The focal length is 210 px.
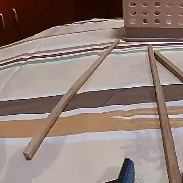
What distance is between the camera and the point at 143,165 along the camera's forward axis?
12.6 centimetres

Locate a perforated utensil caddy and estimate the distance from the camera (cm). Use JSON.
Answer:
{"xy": [176, 0], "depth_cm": 27.8}

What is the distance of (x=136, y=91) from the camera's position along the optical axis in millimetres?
201

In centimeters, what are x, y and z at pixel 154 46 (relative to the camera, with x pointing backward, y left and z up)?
(-29.8, -9.0, 6.7)

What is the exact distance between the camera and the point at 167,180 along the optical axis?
0.112 meters

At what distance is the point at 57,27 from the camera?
0.574 m

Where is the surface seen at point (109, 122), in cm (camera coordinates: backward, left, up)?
(-17.0, -1.4, -2.5)

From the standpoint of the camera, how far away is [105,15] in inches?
36.41

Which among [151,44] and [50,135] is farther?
[151,44]

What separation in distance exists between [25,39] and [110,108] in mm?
447

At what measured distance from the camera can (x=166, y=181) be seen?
0.112 metres

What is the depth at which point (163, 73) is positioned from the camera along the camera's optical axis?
0.742ft

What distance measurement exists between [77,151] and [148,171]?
0.054m

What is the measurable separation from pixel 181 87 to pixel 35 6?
2.620 ft

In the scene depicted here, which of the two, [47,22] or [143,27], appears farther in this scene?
[47,22]

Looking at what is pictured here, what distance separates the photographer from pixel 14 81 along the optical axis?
0.278 meters

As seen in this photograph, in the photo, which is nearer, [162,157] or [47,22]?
[162,157]

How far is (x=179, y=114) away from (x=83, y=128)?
0.263 feet
